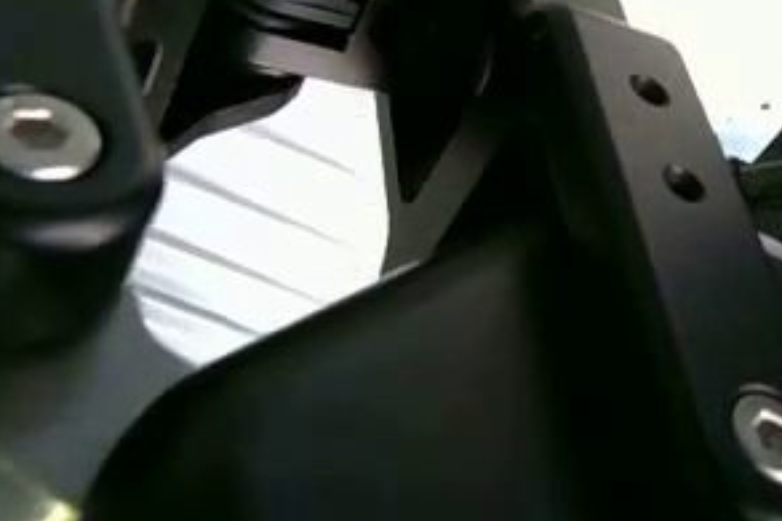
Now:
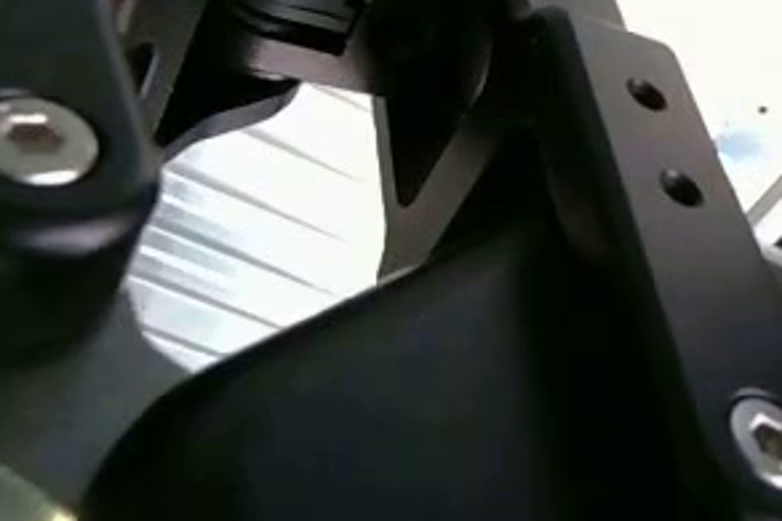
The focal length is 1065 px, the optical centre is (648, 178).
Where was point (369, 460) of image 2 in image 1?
on the gripper
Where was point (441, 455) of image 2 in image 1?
on the gripper
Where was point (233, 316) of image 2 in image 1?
hidden
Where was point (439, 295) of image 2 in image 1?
on the gripper
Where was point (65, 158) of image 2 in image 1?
on the gripper
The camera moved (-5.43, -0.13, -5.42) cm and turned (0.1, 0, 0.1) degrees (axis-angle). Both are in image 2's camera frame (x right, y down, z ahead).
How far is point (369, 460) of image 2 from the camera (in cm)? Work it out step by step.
Same point in image 1: it moves with the camera, so can't triangulate
Depth by eye: about 6.3 cm
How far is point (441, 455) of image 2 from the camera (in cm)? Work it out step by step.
Same point in image 1: it moves with the camera, so can't triangulate
Depth by eye: about 6.6 cm
